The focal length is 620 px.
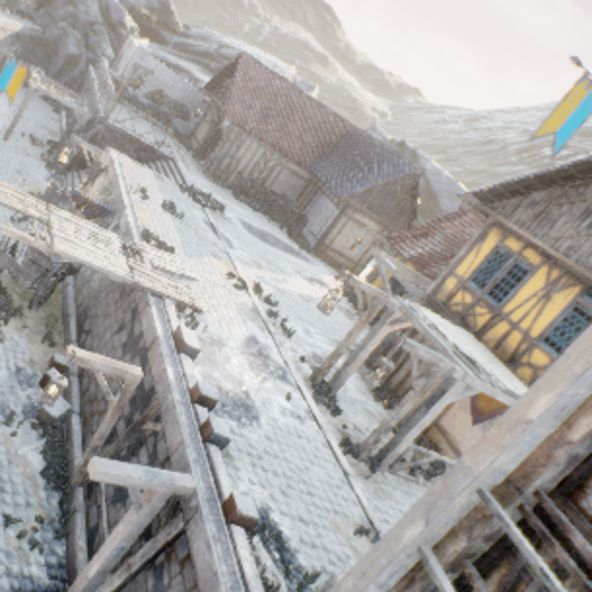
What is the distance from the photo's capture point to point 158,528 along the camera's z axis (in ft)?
33.4

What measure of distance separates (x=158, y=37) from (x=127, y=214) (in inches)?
1338

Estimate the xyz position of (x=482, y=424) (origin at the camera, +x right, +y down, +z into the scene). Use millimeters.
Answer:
(4457, 3173, 17189)

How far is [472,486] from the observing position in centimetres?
611

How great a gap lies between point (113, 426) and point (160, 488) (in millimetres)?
3994

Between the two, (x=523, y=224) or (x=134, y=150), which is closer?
(x=523, y=224)

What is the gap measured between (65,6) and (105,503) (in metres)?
38.2

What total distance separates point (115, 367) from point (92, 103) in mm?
25641

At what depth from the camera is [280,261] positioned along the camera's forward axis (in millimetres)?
25728

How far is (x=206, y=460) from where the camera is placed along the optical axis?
1048 centimetres

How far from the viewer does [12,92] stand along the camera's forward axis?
6.60 metres

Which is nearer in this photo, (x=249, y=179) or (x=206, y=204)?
(x=206, y=204)

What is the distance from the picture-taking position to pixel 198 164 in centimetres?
3260

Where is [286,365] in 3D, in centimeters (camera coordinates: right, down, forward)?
(-40, 178, 1657)

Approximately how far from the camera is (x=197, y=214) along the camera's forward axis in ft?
78.1

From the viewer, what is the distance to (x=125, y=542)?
9.65 m

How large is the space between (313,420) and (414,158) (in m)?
40.1

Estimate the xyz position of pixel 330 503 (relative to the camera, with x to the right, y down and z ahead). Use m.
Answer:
(0.52, 3.87, 12.27)

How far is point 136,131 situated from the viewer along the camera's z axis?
29950mm

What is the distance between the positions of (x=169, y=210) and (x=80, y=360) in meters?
12.1

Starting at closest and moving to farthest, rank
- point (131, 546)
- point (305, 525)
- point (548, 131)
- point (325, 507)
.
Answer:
point (548, 131), point (131, 546), point (305, 525), point (325, 507)

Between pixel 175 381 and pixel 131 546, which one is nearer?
pixel 131 546

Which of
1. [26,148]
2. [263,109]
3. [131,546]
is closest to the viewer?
[131,546]
